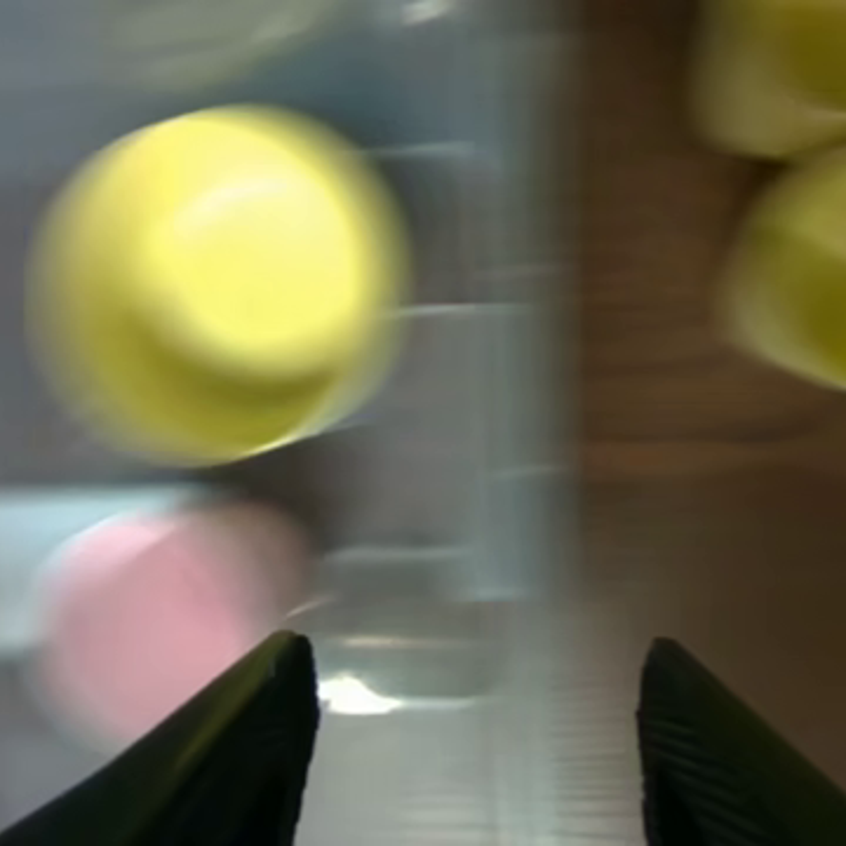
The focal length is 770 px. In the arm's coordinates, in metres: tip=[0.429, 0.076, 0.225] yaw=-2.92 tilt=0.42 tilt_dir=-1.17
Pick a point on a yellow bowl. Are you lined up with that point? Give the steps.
Yellow bowl: at (222, 254)
Where the gripper would land: (513, 491)
Gap right in the picture ~ -0.120 m
Gap up in the picture ~ 0.098 m
Picture right, in the arm's axes = (cos(yaw), sin(yaw)) = (cos(-2.92), sin(-2.92)) = (-0.976, -0.220)
Picture up, in the arm's axes = (-sin(yaw), cos(yaw)) = (0.220, -0.976)
Move = gap right * picture right + gap up * picture up = -0.120 * (-0.976, -0.220) + 0.098 * (0.220, -0.976) = (0.139, -0.069) m
Target = tip + move = (0.429, 0.076) + (0.139, -0.069) = (0.568, 0.007) m
Length of the move = sqrt(0.139**2 + (-0.069)**2) = 0.155 m
Lined up (within 0.02 m)? 0.155 >= 0.02, so no
